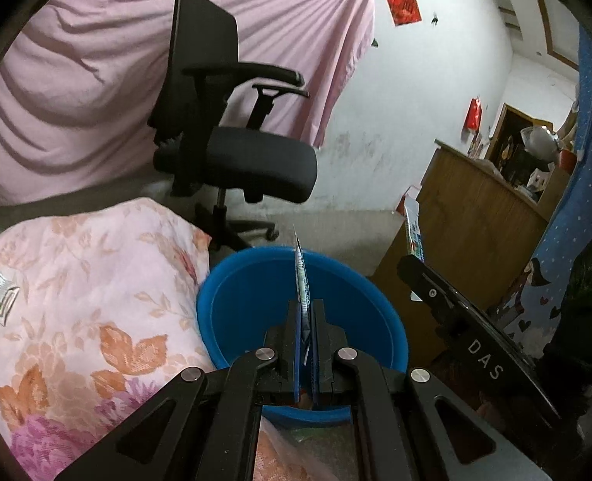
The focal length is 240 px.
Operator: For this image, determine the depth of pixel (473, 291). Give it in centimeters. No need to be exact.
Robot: 52 cm
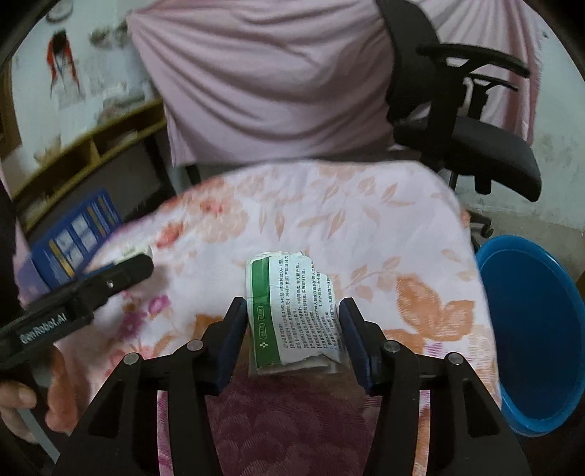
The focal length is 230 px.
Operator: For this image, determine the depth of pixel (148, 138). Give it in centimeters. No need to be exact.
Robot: 112 cm
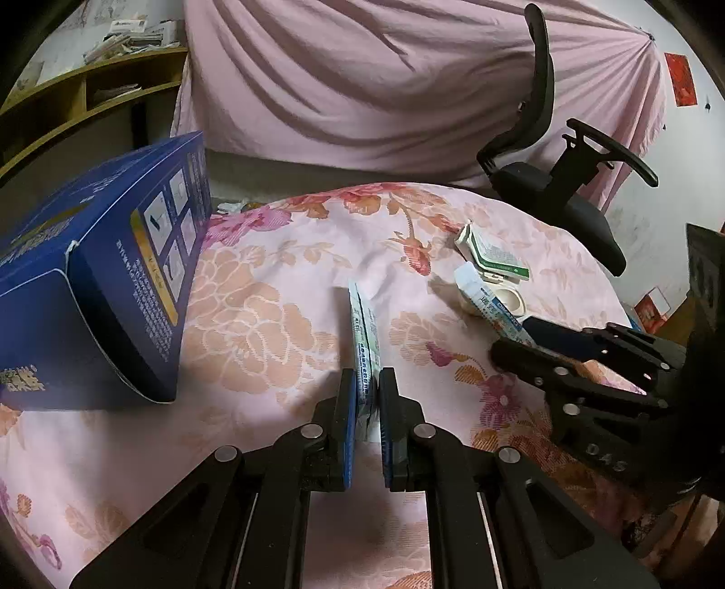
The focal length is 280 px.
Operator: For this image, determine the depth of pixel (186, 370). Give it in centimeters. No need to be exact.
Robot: 10 cm
